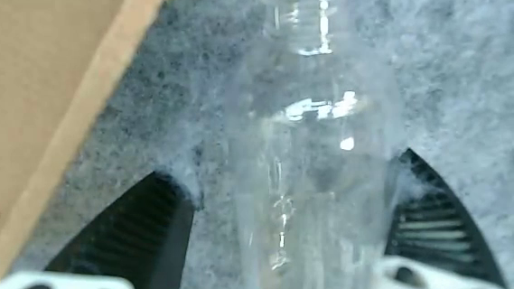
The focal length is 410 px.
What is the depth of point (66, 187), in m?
0.141
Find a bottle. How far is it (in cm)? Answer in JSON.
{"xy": [316, 135], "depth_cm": 12.4}
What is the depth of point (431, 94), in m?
0.119
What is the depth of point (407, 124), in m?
0.123
